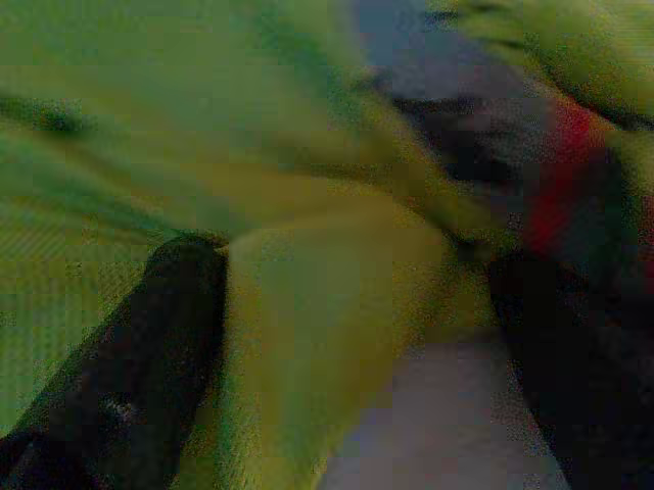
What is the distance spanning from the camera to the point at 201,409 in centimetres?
7.3

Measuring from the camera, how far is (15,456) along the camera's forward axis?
5.2 cm

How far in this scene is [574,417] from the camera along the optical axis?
2.60 inches

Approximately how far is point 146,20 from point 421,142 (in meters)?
0.062

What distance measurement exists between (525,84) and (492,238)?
3.3 cm

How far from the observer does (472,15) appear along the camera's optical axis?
89mm

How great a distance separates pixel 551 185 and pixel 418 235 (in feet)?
0.096

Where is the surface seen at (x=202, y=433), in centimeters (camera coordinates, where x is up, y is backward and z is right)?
(-3.3, -7.1, -2.1)

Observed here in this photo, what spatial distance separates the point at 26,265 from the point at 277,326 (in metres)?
0.052

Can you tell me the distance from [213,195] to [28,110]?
4.1 centimetres

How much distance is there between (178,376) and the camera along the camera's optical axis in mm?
65

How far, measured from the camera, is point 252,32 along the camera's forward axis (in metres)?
0.085

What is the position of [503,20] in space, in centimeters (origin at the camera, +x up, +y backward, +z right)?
(4.8, -8.8, 3.8)

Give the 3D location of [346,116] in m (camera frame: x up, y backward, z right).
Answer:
(0.026, -0.087, 0.004)

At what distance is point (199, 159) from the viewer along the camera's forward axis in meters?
0.087

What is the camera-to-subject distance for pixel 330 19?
83 millimetres

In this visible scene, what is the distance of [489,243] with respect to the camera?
9.0cm
